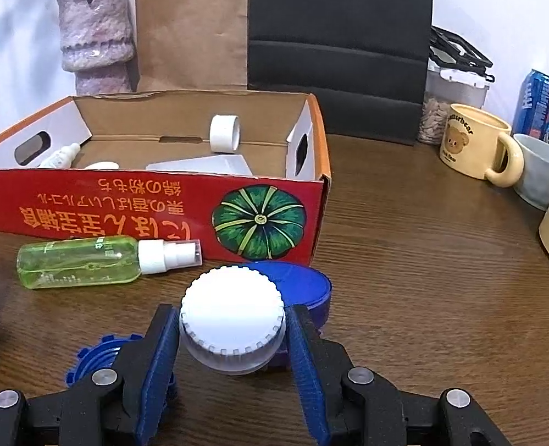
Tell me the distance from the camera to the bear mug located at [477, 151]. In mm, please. 372 mm
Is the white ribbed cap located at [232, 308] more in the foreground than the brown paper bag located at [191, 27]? yes
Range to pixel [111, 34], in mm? 437 mm
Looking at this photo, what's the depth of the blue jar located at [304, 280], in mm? 186 mm
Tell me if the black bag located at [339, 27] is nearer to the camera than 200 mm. no
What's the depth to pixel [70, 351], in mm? 159 mm
